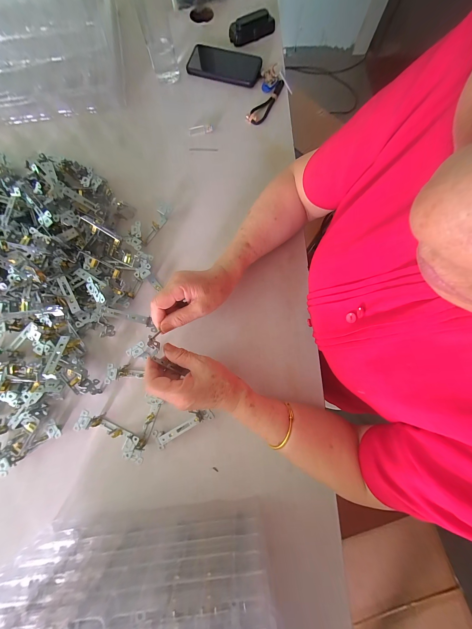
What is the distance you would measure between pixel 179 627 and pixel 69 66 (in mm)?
871

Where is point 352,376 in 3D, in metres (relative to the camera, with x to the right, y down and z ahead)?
(0.142, 0.075, 0.256)

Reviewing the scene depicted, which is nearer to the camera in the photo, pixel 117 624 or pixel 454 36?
pixel 454 36

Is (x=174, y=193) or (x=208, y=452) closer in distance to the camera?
(x=208, y=452)

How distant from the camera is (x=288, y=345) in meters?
0.385

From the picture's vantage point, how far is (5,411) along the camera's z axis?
36.7 centimetres

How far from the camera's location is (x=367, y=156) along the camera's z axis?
226 mm

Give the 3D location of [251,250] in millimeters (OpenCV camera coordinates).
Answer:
(26, -106, 345)

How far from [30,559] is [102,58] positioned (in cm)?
85.5

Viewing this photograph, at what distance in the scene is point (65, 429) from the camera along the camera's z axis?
1.192ft

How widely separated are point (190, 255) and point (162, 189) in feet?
0.517

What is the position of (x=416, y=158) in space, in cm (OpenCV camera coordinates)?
(15.6, -13.5, 18.2)

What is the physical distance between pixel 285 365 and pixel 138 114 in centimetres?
64.3

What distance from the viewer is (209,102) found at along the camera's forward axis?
1.572 feet

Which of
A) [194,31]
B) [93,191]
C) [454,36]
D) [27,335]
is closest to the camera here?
[454,36]

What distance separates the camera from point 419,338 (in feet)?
0.635

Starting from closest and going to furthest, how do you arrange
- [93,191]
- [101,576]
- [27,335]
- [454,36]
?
[454,36] → [101,576] → [27,335] → [93,191]

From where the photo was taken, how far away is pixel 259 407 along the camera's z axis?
0.296 meters

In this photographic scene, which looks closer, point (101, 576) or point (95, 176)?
point (101, 576)

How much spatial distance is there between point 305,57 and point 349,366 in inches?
94.00

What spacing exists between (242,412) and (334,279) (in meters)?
0.216

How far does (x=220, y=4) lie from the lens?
55.3 centimetres

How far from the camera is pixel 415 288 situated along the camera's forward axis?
0.617 feet
